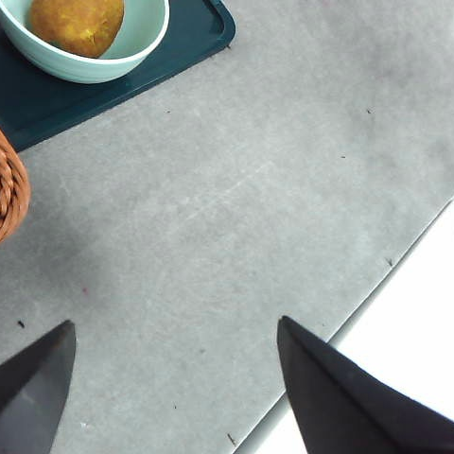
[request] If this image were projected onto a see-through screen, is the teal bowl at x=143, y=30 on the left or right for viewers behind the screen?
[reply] Right.
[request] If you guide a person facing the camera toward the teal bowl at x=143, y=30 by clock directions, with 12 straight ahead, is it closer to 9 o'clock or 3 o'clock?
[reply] 3 o'clock.
